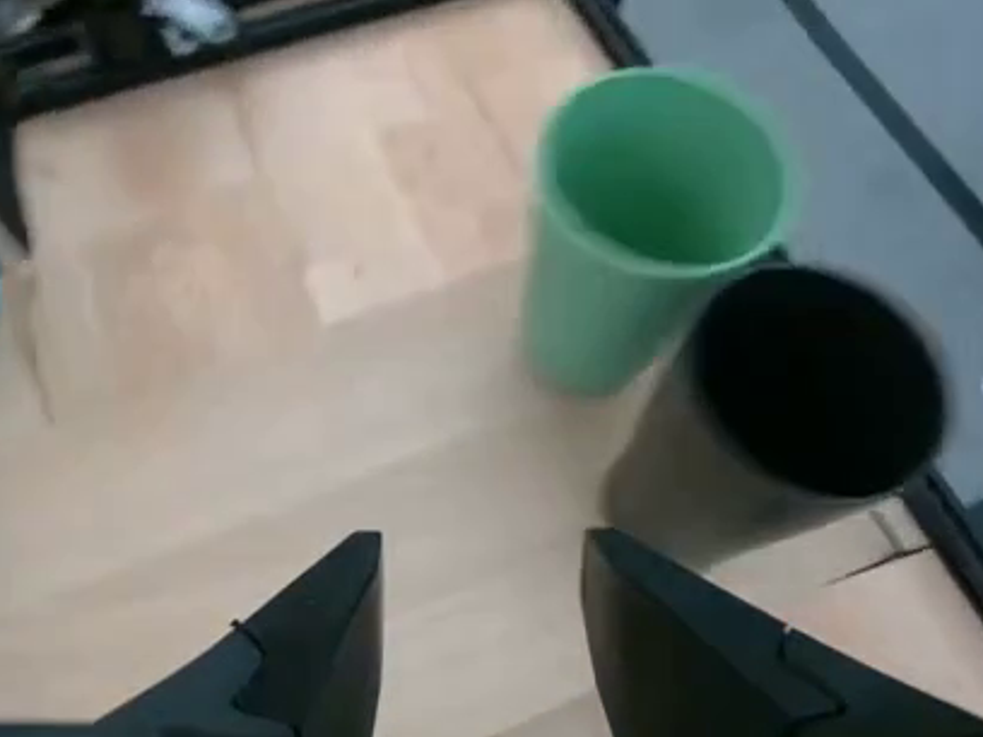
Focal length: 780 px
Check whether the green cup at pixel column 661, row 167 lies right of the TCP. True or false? True.
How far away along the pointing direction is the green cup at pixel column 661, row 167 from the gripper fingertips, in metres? 0.215 metres.
